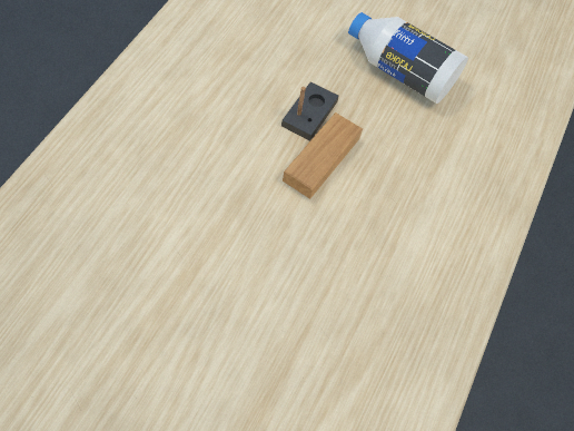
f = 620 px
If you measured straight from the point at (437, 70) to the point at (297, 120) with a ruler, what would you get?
about 16.5 cm
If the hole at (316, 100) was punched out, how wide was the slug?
about 1.9 cm
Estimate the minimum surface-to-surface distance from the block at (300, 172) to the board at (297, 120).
about 0.6 cm
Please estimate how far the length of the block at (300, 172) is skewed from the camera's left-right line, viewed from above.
about 54 degrees
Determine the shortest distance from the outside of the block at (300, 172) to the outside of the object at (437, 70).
about 8.7 cm
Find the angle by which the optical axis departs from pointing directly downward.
about 27 degrees
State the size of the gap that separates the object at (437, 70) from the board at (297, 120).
about 6.1 cm
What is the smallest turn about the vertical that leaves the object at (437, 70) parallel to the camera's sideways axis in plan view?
about 39 degrees
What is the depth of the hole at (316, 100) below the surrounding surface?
about 0.8 cm
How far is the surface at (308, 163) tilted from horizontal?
about 0 degrees
